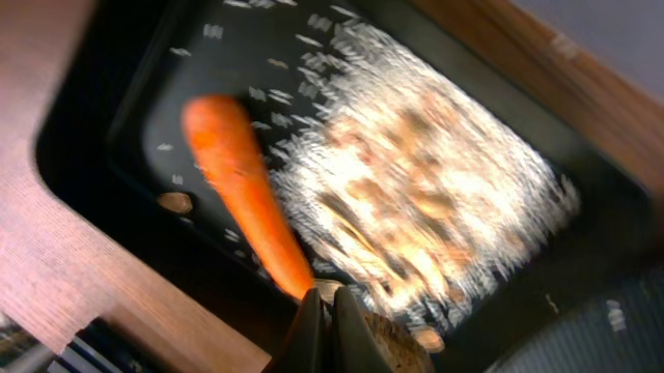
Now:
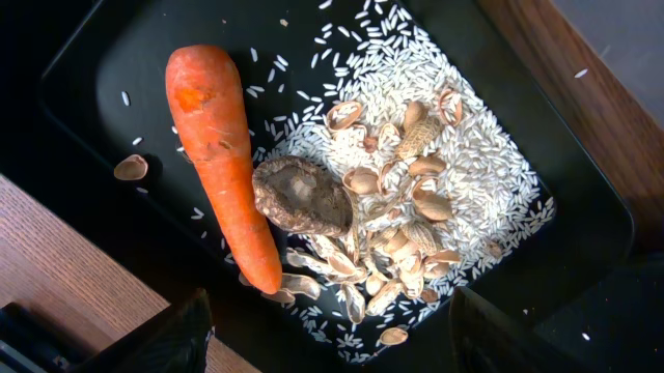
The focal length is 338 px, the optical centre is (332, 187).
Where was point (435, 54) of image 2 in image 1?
[415, 64]
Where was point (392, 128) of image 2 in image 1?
[387, 139]
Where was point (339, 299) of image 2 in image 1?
[366, 300]
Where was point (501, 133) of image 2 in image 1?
[498, 125]
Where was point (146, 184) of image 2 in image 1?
[188, 214]
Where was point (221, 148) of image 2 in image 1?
[238, 176]
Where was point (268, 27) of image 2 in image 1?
[261, 66]
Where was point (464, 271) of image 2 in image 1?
[488, 268]
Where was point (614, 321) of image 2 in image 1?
out of view
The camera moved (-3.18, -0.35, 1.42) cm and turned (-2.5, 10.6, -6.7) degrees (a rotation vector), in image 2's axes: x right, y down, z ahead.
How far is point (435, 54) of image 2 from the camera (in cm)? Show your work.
Match in image 1: (415, 64)
Lens distortion: small
Corrected for the turn = (415, 64) rotated by (2.5, -10.6, 6.7) degrees = (366, 58)
Disparity in x = 366 - 435 = -69 px
Pixels from centre = 366 - 332 = 34 px
Depth = (focal length * move right - pixels from centre * move ahead) / disparity = (338 * (-3.18) - 34 * 1.42) / (-69) = (-1074.84 - 48.28) / (-69) = -1123.12 / (-69) = 16.3 cm
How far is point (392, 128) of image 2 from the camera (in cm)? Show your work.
Match in image 1: (387, 139)
Lens distortion: small
Corrected for the turn = (387, 139) rotated by (2.5, -10.6, 6.7) degrees = (330, 128)
Disparity in x = 330 - 392 = -62 px
Pixels from centre = 330 - 332 = -2 px
Depth = (focal length * move right - pixels from centre * move ahead) / disparity = (338 * (-3.18) - (-2) * 1.42) / (-62) = (-1074.84 - (-2.84)) / (-62) = -1072 / (-62) = 17.3 cm
